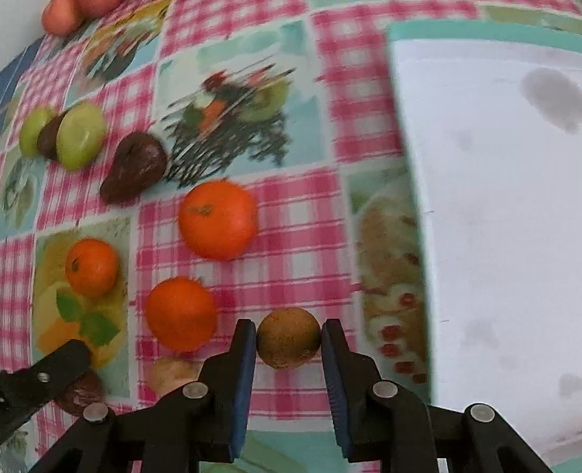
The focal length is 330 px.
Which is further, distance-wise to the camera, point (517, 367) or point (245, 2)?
point (245, 2)

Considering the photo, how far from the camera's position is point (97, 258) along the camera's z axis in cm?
16.2

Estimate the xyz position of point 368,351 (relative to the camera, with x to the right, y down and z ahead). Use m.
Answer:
(0.035, 0.052, 0.139)

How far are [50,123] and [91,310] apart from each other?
16.1 cm

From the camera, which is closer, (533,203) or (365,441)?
(365,441)

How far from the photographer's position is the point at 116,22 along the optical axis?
10.64 inches

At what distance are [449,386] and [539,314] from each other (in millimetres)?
56

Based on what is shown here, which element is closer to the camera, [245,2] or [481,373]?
[481,373]

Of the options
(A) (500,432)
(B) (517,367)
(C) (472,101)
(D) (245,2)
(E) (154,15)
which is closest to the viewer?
(A) (500,432)

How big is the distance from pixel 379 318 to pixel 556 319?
0.302ft

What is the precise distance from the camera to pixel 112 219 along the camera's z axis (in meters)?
0.194

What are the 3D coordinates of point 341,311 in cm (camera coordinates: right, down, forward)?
(2.3, 3.4, 14.7)

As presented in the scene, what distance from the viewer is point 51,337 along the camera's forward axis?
0.185 meters

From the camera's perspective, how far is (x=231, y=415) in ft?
0.227

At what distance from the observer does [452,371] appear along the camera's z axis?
0.407 feet

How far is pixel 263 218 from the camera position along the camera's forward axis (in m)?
0.167

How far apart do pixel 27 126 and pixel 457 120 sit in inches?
13.04

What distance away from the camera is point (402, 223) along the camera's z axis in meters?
0.150

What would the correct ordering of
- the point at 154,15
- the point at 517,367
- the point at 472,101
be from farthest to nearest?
the point at 154,15
the point at 472,101
the point at 517,367

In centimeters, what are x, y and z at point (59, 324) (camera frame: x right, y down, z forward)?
(-16.7, 6.3, 18.6)

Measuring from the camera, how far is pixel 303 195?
16.5 centimetres

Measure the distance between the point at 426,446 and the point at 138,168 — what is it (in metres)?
0.182

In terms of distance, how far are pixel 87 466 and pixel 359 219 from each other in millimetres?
145
